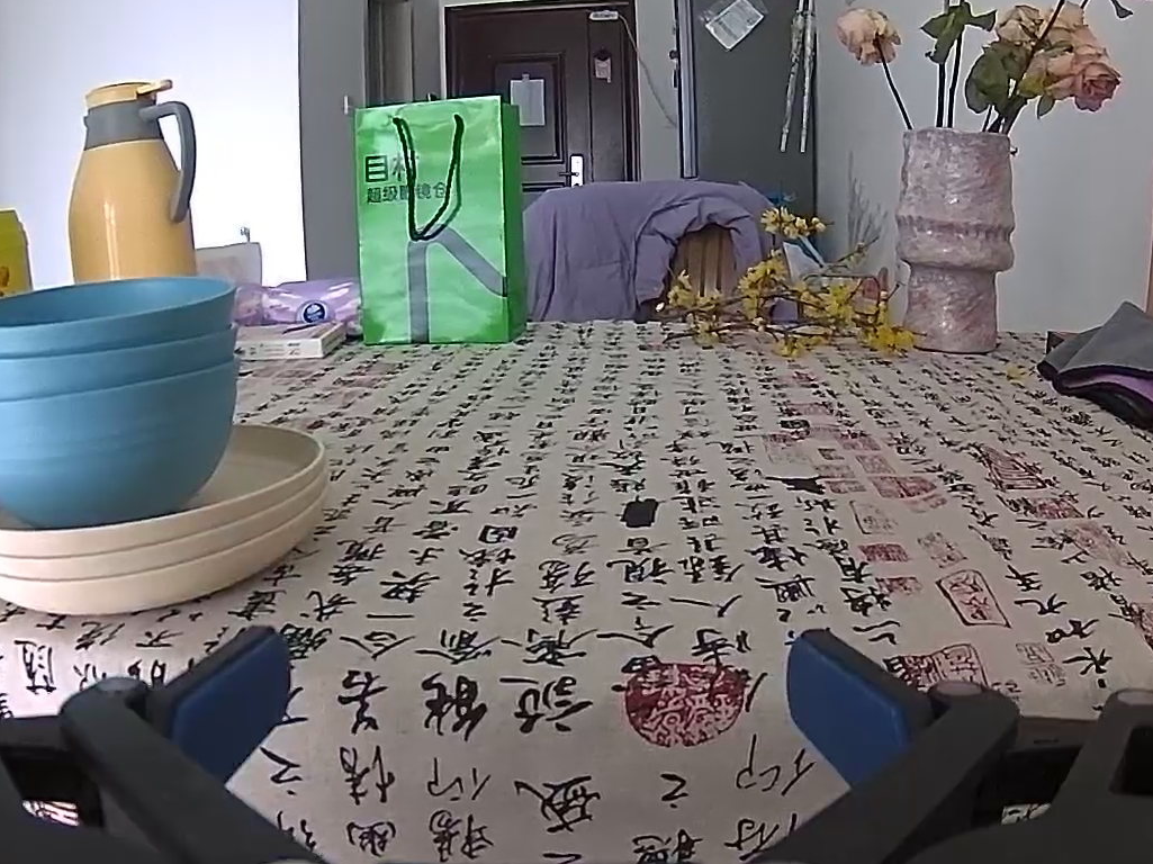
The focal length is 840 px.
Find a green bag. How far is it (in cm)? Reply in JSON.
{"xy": [441, 255], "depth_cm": 92.7}
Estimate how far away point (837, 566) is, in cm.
36.6
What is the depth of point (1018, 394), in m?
0.67
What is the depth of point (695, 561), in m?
0.38
